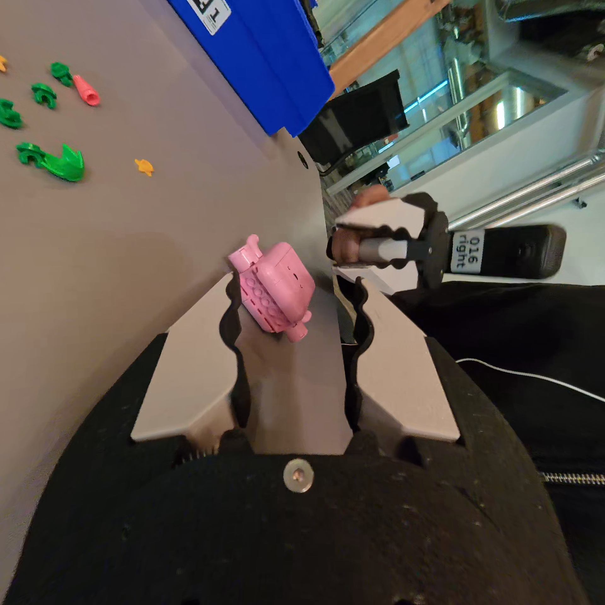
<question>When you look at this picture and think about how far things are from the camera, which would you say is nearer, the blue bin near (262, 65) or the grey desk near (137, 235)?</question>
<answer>I'd say the grey desk.</answer>
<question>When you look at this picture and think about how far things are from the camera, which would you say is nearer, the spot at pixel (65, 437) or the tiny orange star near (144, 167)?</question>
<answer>I'd say the spot at pixel (65, 437).</answer>
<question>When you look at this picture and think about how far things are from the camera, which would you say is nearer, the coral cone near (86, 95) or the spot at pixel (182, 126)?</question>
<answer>I'd say the coral cone near (86, 95).</answer>
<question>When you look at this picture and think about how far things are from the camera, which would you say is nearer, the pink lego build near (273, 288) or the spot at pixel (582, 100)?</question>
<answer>I'd say the pink lego build near (273, 288).</answer>
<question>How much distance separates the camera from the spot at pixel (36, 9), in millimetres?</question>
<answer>Close to 127 millimetres.</answer>
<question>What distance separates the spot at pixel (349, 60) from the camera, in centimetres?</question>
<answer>211.0 centimetres, roughly.</answer>
